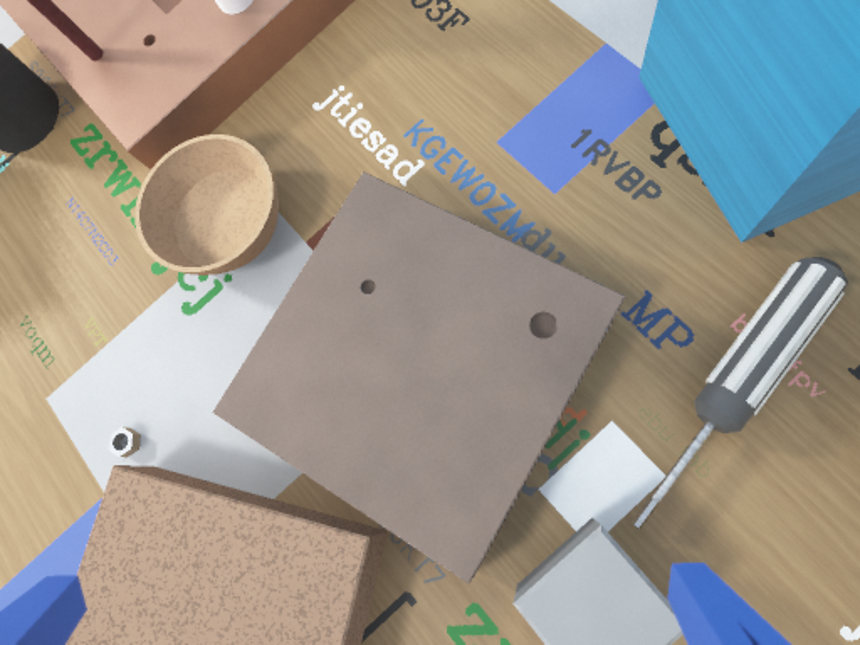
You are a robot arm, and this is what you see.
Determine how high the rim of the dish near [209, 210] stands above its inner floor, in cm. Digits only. 1.5
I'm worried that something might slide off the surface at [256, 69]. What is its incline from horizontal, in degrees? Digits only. 90
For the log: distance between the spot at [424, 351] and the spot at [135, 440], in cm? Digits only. 11.9
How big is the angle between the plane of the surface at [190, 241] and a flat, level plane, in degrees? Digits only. 0
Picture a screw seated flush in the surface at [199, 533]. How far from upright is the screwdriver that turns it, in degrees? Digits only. 0
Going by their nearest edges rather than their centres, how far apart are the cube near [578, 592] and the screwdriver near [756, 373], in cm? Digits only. 0.8
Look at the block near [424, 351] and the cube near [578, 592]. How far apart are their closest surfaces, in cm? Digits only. 1.3
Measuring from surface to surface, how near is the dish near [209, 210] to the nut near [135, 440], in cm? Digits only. 6.2
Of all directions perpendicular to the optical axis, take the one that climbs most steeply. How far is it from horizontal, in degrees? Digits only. 18
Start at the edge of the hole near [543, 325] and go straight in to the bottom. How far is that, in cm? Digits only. 0.4
